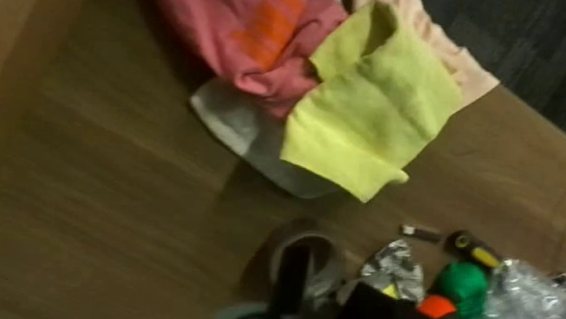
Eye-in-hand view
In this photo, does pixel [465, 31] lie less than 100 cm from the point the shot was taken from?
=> No.
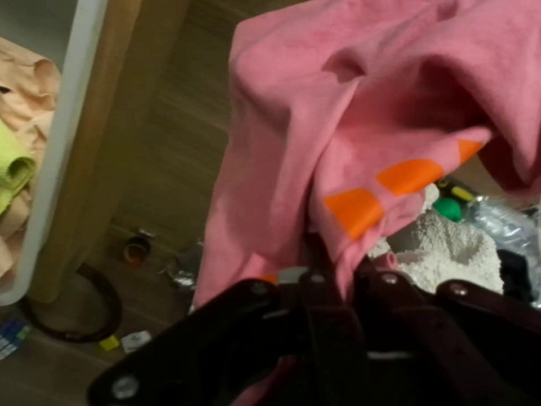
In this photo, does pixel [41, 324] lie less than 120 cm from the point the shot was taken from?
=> Yes.
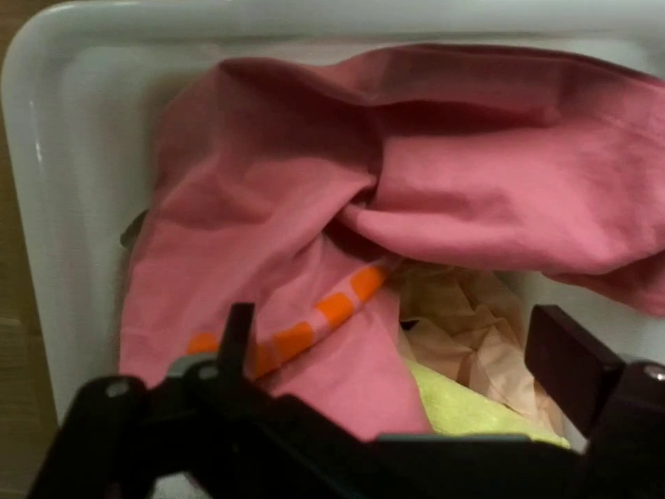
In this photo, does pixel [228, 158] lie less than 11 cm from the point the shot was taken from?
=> No.
